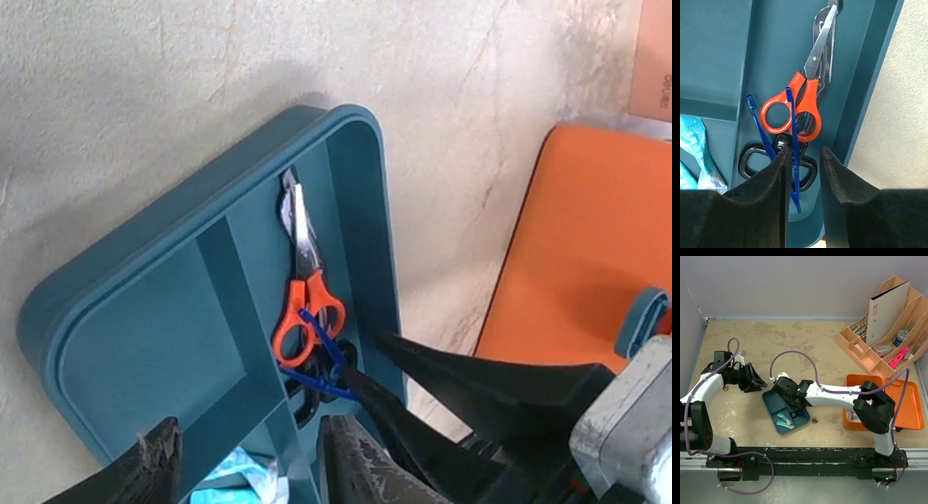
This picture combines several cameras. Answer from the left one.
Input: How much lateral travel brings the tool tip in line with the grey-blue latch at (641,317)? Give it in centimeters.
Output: right 21.5 cm
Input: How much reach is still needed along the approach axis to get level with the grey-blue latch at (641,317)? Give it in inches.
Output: approximately 6.7 in
